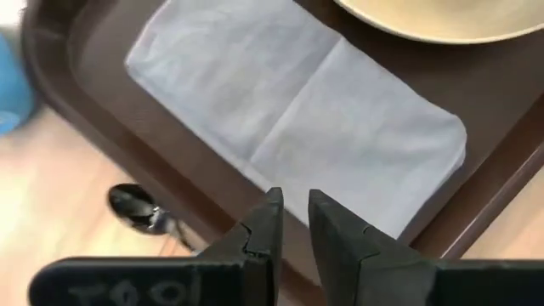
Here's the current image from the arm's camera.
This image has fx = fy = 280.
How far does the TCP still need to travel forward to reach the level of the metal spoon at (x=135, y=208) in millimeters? About 81 millimeters.
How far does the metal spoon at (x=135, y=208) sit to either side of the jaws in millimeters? For the metal spoon at (x=135, y=208): 113 millimeters to the left.
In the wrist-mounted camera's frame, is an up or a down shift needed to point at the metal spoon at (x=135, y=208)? Down, in the image.
